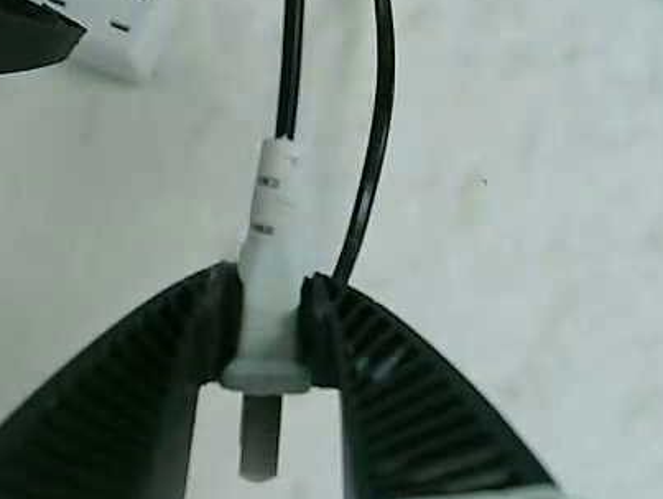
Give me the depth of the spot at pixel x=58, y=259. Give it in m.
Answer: The camera is 0.225 metres from the spot at pixel x=58, y=259.
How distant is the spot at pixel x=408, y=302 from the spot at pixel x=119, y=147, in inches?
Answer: Just about 4.0 inches.
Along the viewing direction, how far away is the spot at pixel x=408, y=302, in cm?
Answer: It's 23.1 centimetres away.
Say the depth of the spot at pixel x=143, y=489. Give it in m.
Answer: Depth: 0.085 metres.
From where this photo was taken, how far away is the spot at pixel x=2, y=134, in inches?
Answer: Looks like 9.0 inches.
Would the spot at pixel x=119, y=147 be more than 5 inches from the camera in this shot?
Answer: Yes
